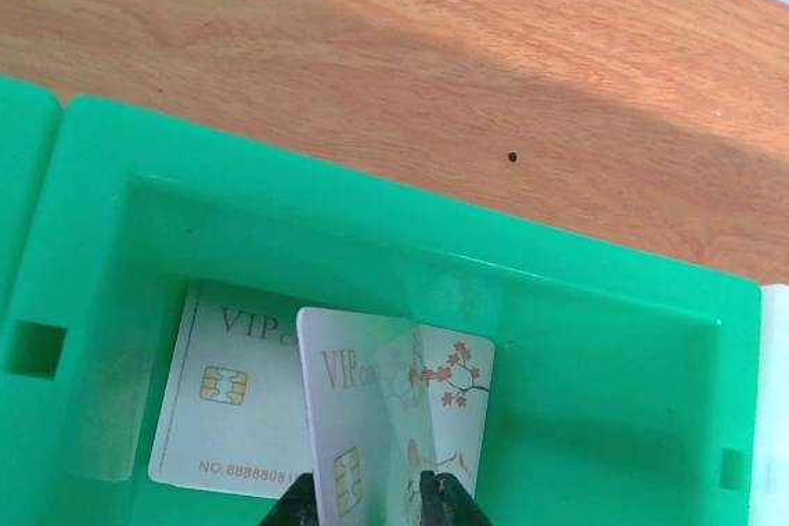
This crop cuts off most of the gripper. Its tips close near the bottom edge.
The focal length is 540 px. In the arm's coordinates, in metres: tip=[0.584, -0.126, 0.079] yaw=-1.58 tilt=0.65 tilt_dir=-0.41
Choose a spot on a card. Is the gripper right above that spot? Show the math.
Card: at (231, 429)
Going straight down, the gripper lands at: (377, 503)
Error right in the picture ≈ -0.024 m
Error up in the picture ≈ 0.009 m
Picture right, in the arm's axes = (cos(yaw), sin(yaw)) = (cos(-1.58), sin(-1.58)) = (-0.009, -1.000)
Picture up, in the arm's axes = (-sin(yaw), cos(yaw)) = (1.000, -0.009)
Move = error right × picture right + error up × picture up = -0.024 × (-0.009, -1.000) + 0.009 × (1.000, -0.009) = (0.009, 0.024) m
New position = tip + move = (0.584, -0.126) + (0.009, 0.024) = (0.593, -0.102) m
Length of the move = √(0.009² + 0.024²) = 0.026 m
Lined up (within 0.02 m)? 0.026 ≥ 0.02, so no
